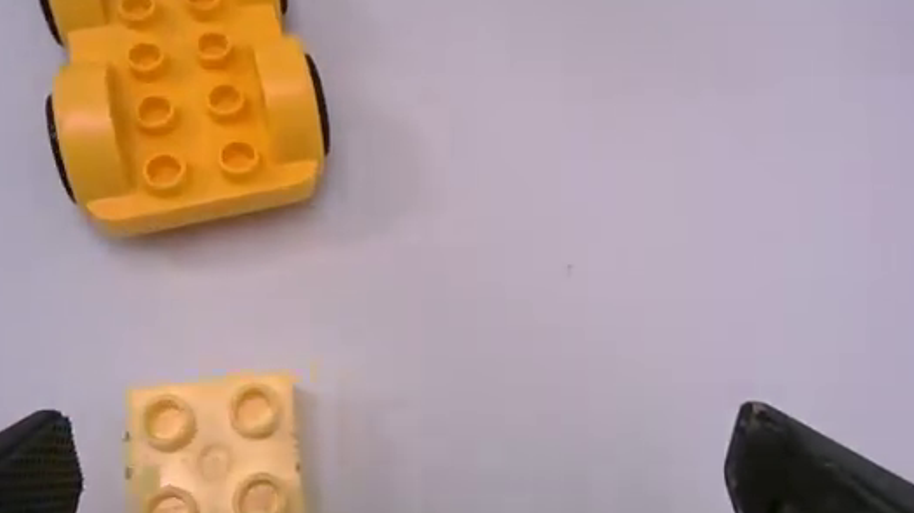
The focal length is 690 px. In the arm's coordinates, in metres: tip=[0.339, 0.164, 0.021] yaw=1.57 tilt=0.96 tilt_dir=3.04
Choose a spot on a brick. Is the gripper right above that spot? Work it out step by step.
Brick: at (216, 499)
Where the gripper would land: (362, 490)
Offset right in the image ≈ -0.028 m
Offset up in the image ≈ -0.004 m
Image right, in the arm's axes = (cos(yaw), sin(yaw)) = (cos(1.57), sin(1.57)) = (0.001, 1.000)
Image up, in the arm's axes = (-sin(yaw), cos(yaw)) = (-1.000, 0.001)
Move = offset right × image right + offset up × image up = -0.028 × (0.001, 1.000) + (-0.004) × (-1.000, 0.001) = (0.004, -0.028) m
New position = tip + move = (0.339, 0.164) + (0.004, -0.028) = (0.343, 0.136) m
Distance to move = √(0.004² + (-0.028)²) = 0.028 m
Lined up (within 0.02 m)? 0.028 ≥ 0.02, so no
